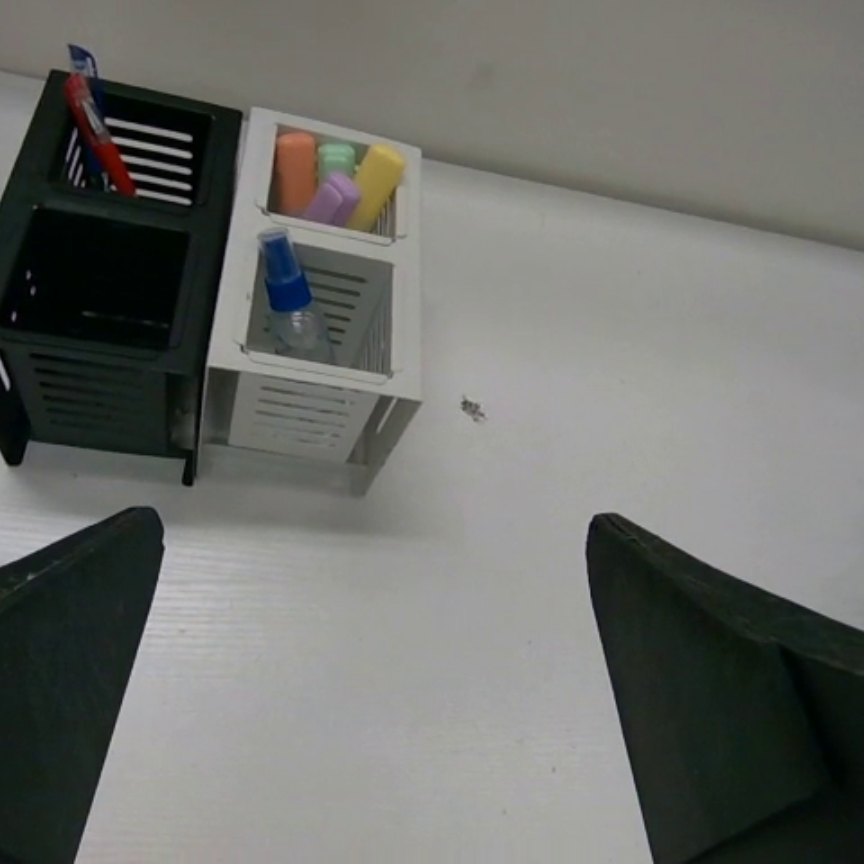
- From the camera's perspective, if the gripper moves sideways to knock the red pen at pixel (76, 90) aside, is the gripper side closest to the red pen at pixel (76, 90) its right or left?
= left
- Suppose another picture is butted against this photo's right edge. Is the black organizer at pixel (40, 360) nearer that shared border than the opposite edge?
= no
